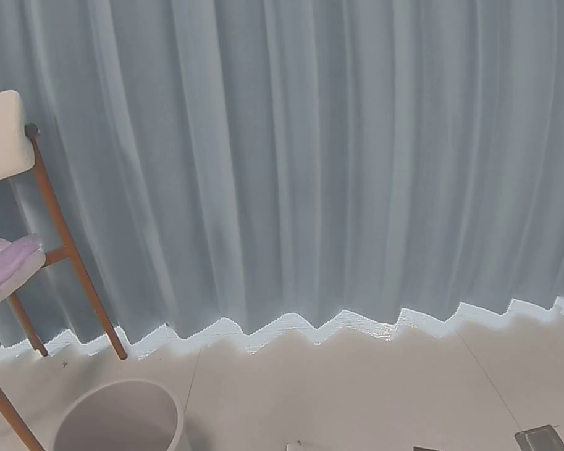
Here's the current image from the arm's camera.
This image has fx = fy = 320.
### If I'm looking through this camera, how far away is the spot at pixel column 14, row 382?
31 in.

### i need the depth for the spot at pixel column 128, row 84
27 in.

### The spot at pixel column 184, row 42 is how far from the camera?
28 in.

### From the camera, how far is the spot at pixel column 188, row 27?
28 in.

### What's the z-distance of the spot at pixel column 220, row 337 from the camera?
38 in.

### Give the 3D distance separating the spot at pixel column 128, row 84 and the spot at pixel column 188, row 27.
7 in.

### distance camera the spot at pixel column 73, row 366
34 in.

